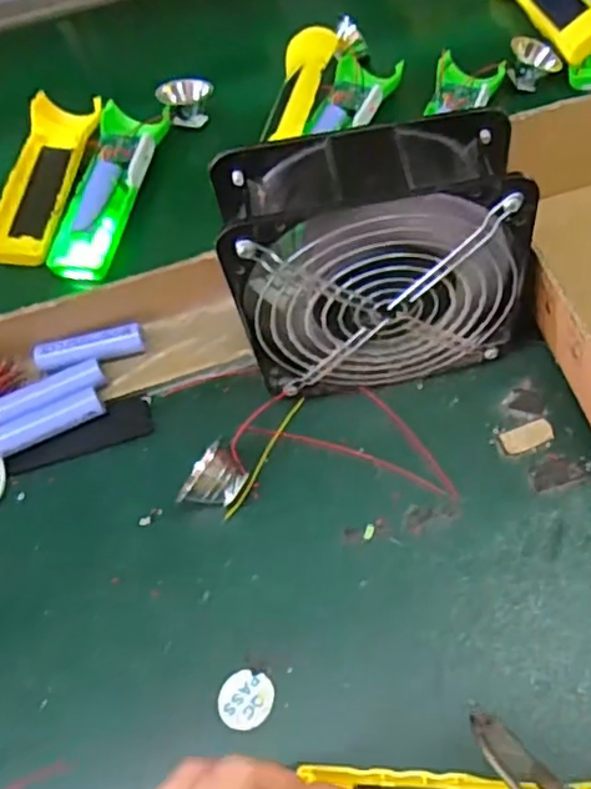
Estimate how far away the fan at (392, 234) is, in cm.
38.3
